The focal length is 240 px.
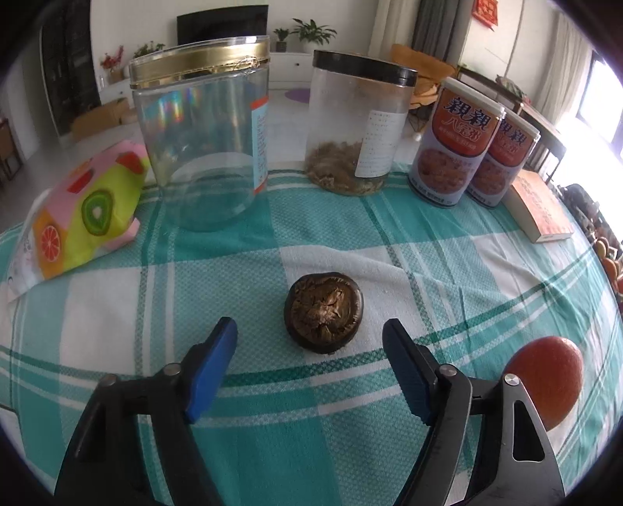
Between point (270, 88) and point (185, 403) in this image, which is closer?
point (185, 403)

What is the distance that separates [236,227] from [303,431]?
13.7cm

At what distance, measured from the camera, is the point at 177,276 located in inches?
5.48

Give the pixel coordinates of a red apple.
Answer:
(545,380)

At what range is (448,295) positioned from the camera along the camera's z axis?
0.15 m

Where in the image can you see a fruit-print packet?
(82, 210)

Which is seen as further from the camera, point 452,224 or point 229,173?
point 452,224

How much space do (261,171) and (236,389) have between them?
0.457ft

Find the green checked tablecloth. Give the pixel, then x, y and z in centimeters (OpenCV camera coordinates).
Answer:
[273, 257], at (-2.3, 0.0, 15.6)

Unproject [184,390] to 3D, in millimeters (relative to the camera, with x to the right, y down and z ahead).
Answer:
(-41, 44, 63)

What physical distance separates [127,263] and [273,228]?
0.11 m

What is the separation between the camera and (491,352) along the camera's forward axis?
125 mm

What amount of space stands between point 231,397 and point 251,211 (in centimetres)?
12.9

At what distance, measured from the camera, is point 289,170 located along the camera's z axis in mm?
215

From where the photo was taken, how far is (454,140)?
16.1 cm

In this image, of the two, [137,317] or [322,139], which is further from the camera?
[322,139]

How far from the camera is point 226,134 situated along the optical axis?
12.4 centimetres

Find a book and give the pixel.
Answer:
(539, 210)

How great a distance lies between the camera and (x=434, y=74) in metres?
1.30

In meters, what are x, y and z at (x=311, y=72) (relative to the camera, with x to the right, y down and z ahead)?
(0.031, -1.786, 1.827)

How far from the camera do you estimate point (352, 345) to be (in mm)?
126
